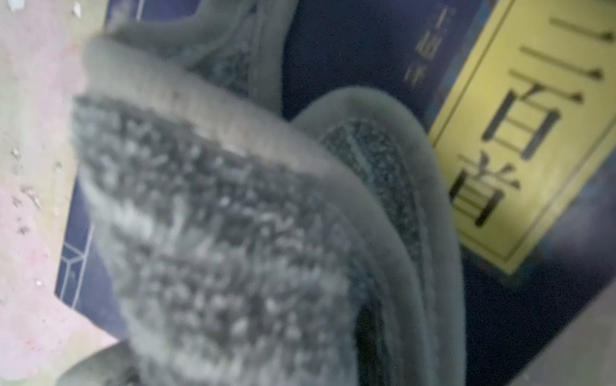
Operator: Of the blue book @ (362, 3) and pixel (5, 247), is the latter farther from the camera?
Robot: yes
Operator: Of pixel (573, 327) and pixel (26, 178), is the latter farther from the camera?
Robot: yes
Operator: Of pixel (485, 333) and pixel (62, 332), is the latter farther from the camera?
Robot: yes
Operator: Of pixel (28, 156) and pixel (541, 169), is the latter farther from the camera?
Robot: no
Operator: The blue book @ (362, 3) to pixel (26, 178), how far (m)?
Robot: The blue book @ (362, 3) and pixel (26, 178) sit about 0.126 metres from each other.
Operator: how far apart pixel (28, 156) and pixel (573, 327)
(Unit: m)
Robot: The actual distance between pixel (28, 156) and pixel (573, 327) is close to 0.174 metres.
